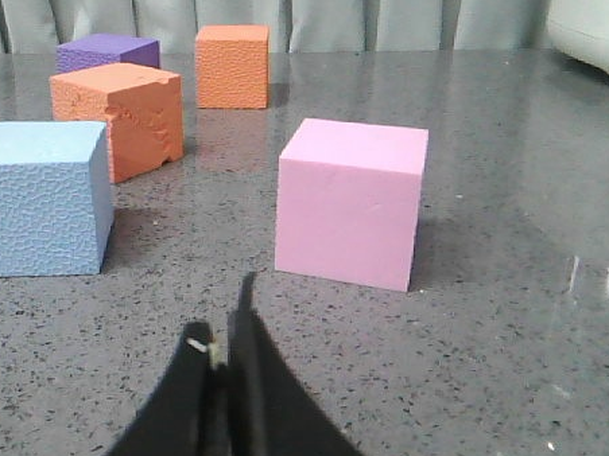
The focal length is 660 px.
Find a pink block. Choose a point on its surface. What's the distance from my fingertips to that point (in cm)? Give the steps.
Where the fingertips would meet: at (229, 370), depth: about 11.7 cm
Pink block: at (349, 176), depth: about 29.0 cm
Ahead = object depth - fingertip depth = 29.0 - 11.7 = 17.3 cm
Right of the fingertips: about 5.7 cm
Down from the fingertips: about -3.7 cm
Distance = sqrt(ahead^2 + right^2 + down^2) = sqrt(17.3^2 + 5.7^2 + (-3.7)^2) = 18.6 cm
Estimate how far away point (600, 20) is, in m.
0.59
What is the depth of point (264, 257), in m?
0.33
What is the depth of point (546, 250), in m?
0.34
